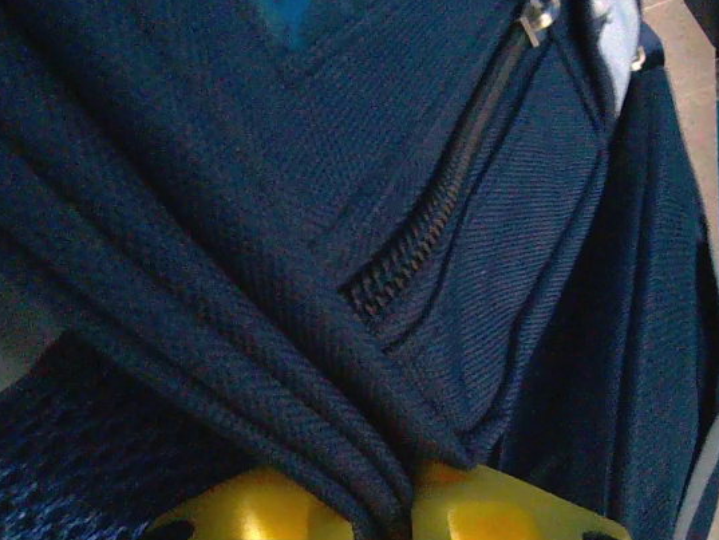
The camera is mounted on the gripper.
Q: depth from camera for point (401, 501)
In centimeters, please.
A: about 7.6 cm
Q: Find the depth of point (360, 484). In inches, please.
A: about 2.8 in
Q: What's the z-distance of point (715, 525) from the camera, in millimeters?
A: about 506 mm
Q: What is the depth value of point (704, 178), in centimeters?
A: about 54.2 cm
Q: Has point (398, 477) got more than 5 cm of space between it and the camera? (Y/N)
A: Y
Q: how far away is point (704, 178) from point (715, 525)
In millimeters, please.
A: about 361 mm
